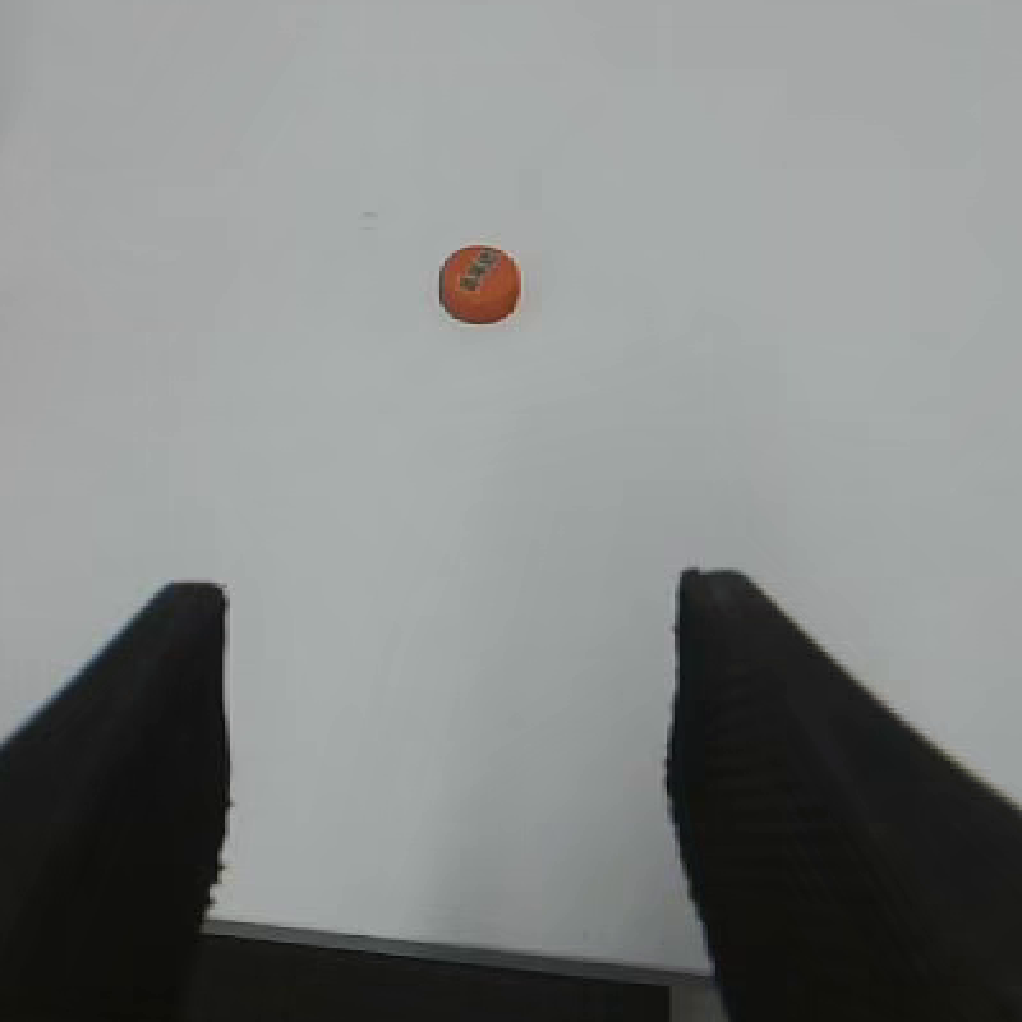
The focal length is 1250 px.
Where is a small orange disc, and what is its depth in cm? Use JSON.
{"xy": [479, 287], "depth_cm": 43.8}
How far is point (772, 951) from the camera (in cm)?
9.2
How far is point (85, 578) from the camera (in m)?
0.381
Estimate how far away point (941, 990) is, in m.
0.062
